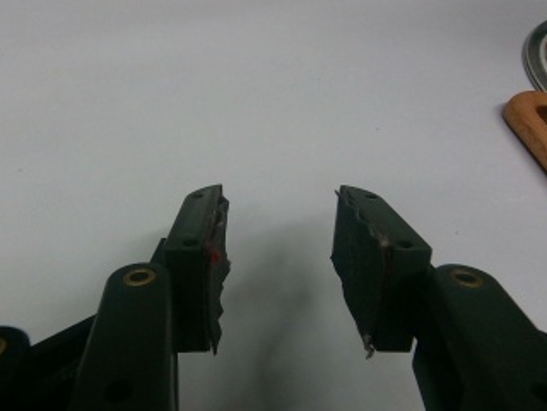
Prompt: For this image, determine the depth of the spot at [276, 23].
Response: approximately 20.8 cm

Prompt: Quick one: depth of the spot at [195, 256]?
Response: approximately 7.1 cm

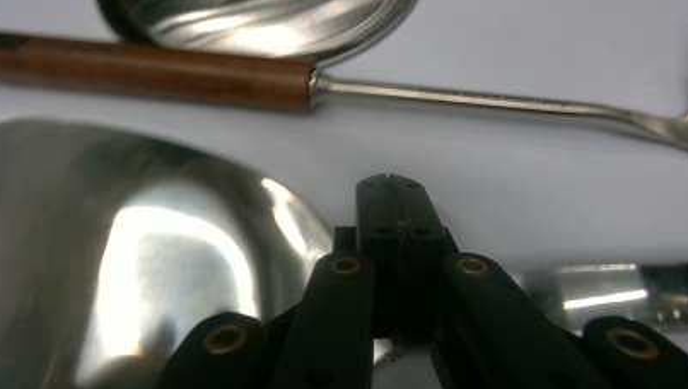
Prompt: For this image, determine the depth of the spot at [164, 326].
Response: approximately 8.7 cm

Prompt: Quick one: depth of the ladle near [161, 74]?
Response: approximately 12.5 cm

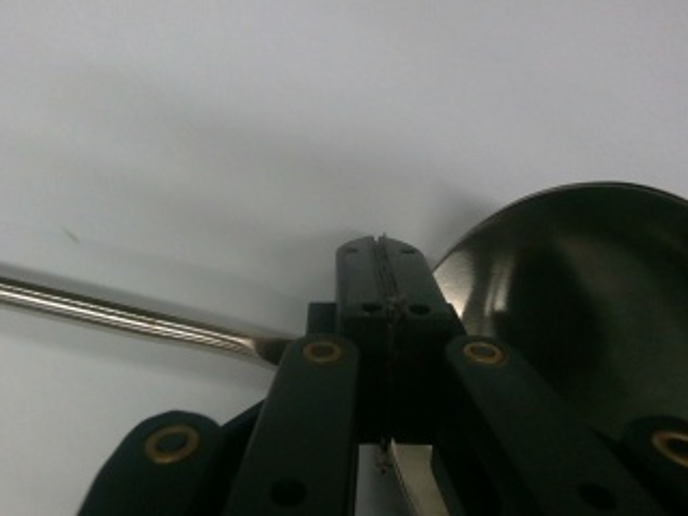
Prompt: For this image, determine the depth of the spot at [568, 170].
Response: approximately 14.0 cm

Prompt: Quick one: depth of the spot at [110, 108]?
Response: approximately 12.0 cm

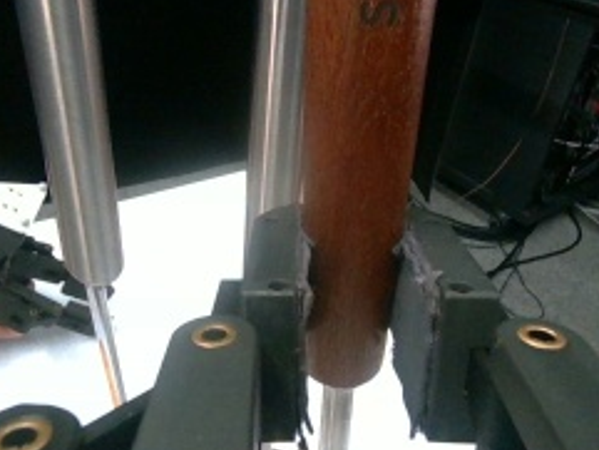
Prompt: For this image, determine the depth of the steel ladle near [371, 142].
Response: approximately 8.2 cm

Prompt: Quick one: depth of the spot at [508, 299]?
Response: approximately 145.6 cm

